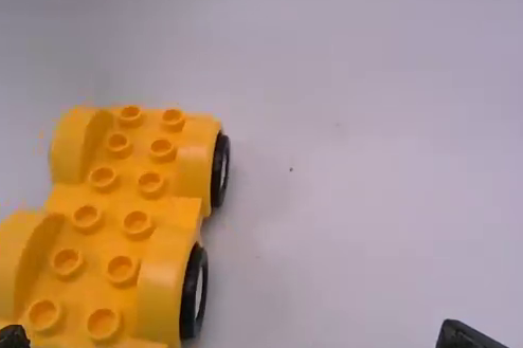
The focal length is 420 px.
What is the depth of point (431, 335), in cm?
12.9
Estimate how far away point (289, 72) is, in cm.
21.1
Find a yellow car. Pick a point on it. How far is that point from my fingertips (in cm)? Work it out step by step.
Where the fingertips would meet: at (234, 346), depth: about 9.5 cm
Yellow car: at (110, 236), depth: about 12.6 cm
Ahead = object depth - fingertip depth = 12.6 - 9.5 = 3.1 cm
Right of the fingertips: about -3.7 cm
Down from the fingertips: about -2.2 cm
Distance = sqrt(ahead^2 + right^2 + down^2) = sqrt(3.1^2 + (-3.7)^2 + (-2.2)^2) = 5.3 cm
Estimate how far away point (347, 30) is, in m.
0.235
